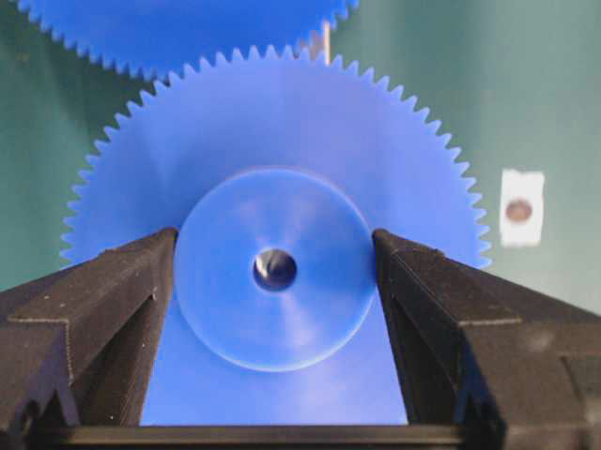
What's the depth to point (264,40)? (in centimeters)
18.1

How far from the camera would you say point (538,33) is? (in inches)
8.8

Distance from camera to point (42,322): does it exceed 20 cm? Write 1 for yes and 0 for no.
0

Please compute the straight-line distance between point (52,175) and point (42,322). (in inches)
6.6

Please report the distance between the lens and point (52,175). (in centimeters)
24.7

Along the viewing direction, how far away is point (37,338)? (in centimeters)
9.0

